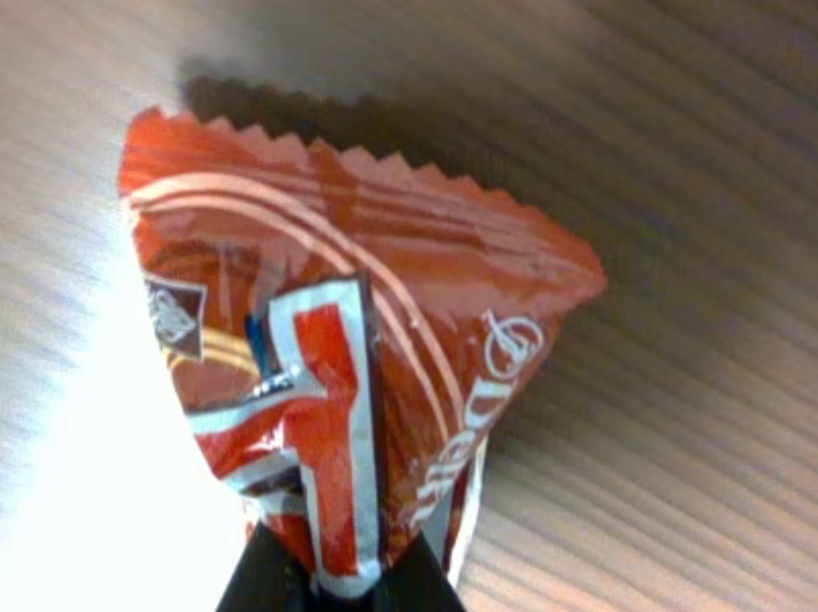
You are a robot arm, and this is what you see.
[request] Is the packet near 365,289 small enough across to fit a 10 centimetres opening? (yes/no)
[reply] Yes.
